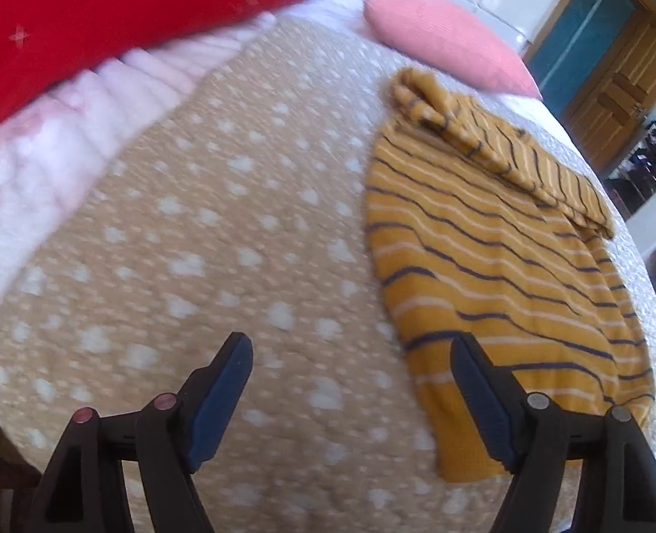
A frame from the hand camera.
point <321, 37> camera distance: 425 millimeters
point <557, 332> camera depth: 207 millimeters
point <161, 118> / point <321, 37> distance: 355 millimeters
